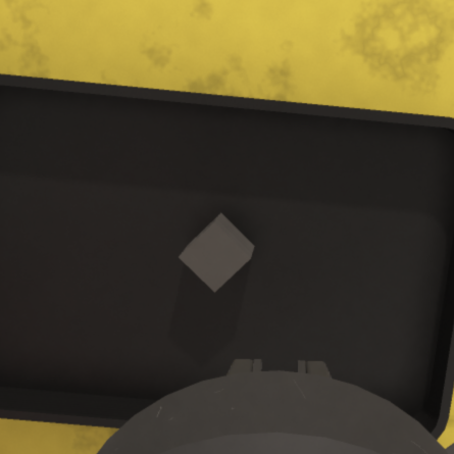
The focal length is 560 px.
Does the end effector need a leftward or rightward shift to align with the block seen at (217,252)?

left

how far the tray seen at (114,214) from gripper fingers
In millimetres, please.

208

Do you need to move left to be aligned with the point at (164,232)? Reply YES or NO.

YES

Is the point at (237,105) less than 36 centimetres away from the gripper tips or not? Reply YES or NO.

YES

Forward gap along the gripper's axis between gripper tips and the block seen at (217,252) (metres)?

0.153

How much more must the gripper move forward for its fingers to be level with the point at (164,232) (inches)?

7.2

